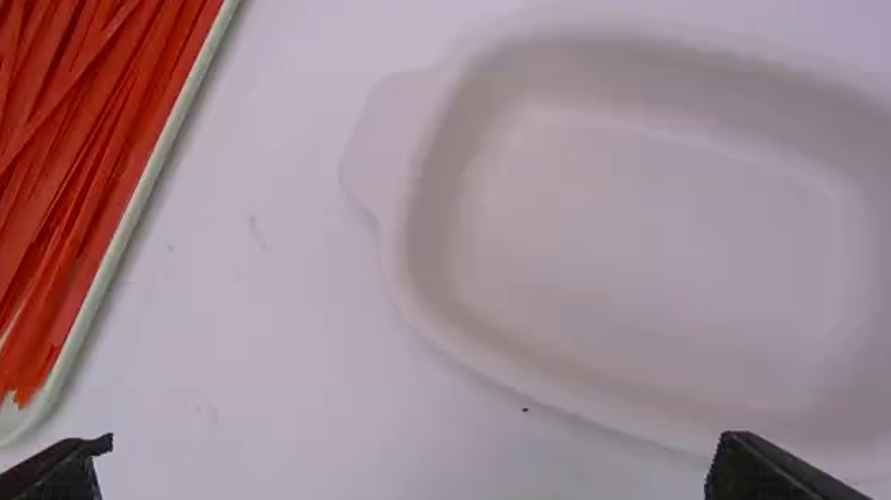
Prompt: How far must you still advance to be level with the white dish at pixel (650, 248)? Answer in centimetres.
Response: About 15.8 cm.

Prompt: What's the spacing between the jaw tips and the tray at pixel (112, 254)? Answer in centimetres.
Response: About 23.7 cm.

Prompt: Should the jaws be shifted right to match up with the white dish at pixel (650, 248)?
Response: Yes.

